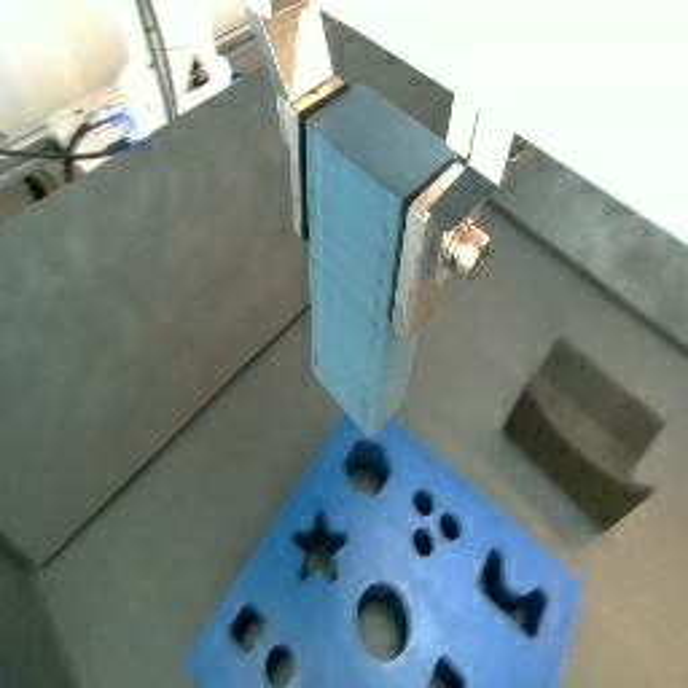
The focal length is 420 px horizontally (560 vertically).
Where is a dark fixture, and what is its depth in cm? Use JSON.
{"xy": [584, 425], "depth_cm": 45.0}
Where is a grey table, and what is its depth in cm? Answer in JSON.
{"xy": [162, 337], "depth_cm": 42.5}
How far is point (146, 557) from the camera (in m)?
0.386
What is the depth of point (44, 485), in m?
0.374
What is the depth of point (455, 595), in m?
0.330
